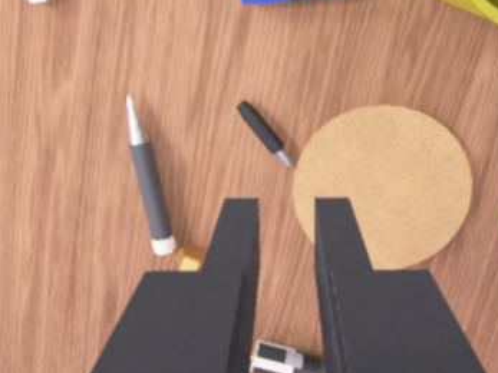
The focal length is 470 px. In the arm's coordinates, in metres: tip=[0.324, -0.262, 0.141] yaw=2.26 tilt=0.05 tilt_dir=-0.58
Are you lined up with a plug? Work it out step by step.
Plug: at (264, 132)
Where the gripper would land: (296, 133)
Error right in the picture ≈ -0.016 m
Error up in the picture ≈ 0.003 m
Picture right, in the arm's axes = (cos(yaw), sin(yaw)) = (cos(2.26), sin(2.26)) = (-0.636, 0.772)
Picture up, in the arm's axes = (-sin(yaw), cos(yaw)) = (-0.772, -0.636)
Move = error right · picture right + error up · picture up = -0.016 · (-0.636, 0.772) + 0.003 · (-0.772, -0.636) = (0.008, -0.014) m
Target = tip + move = (0.324, -0.262) + (0.008, -0.014) = (0.332, -0.276) m
Length of the move = √(0.008² + (-0.014)²) = 0.016 m
Lined up (within 0.02 m)? 0.016 < 0.02, so yes
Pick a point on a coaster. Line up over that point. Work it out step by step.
Coaster: at (388, 181)
Where the gripper would land: (296, 133)
Error right in the picture ≈ 0.049 m
Error up in the picture ≈ -0.025 m
Picture right, in the arm's axes = (cos(yaw), sin(yaw)) = (cos(2.26), sin(2.26)) = (-0.636, 0.772)
Picture up, in the arm's axes = (-sin(yaw), cos(yaw)) = (-0.772, -0.636)
Move = error right · picture right + error up · picture up = 0.049 · (-0.636, 0.772) + (-0.025) · (-0.772, -0.636) = (-0.012, 0.054) m
Target = tip + move = (0.324, -0.262) + (-0.012, 0.054) = (0.312, -0.208) m
Length of the move = √((-0.012)² + 0.054²) = 0.055 m
Lined up before moving (within 0.02 m)? 0.055 ≥ 0.02, so no
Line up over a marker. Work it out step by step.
Marker: at (149, 184)
Where the gripper would land: (296, 133)
Error right in the picture ≈ -0.078 m
Error up in the picture ≈ -0.025 m
Picture right, in the arm's axes = (cos(yaw), sin(yaw)) = (cos(2.26), sin(2.26)) = (-0.636, 0.772)
Picture up, in the arm's axes = (-sin(yaw), cos(yaw)) = (-0.772, -0.636)
Move = error right · picture right + error up · picture up = -0.078 · (-0.636, 0.772) + (-0.025) · (-0.772, -0.636) = (0.069, -0.044) m
Target = tip + move = (0.324, -0.262) + (0.069, -0.044) = (0.393, -0.306) m
Length of the move = √(0.069² + (-0.044)²) = 0.082 m
Lined up before moving (within 0.02 m)? 0.082 ≥ 0.02, so no
